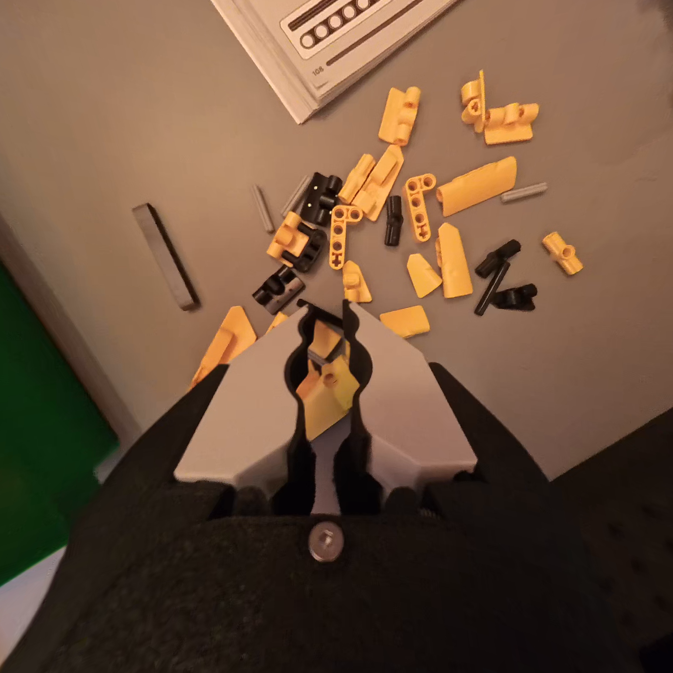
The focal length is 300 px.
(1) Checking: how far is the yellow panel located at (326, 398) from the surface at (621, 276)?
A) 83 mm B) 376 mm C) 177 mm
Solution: C) 177 mm
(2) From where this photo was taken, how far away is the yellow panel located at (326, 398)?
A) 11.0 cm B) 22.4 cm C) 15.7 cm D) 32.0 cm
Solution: C) 15.7 cm
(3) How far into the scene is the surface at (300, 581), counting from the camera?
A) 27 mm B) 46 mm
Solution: B) 46 mm
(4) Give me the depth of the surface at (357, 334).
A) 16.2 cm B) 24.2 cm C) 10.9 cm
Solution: C) 10.9 cm
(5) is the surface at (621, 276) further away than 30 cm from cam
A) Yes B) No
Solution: B) No
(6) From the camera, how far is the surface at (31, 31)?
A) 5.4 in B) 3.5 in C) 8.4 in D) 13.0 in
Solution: A) 5.4 in
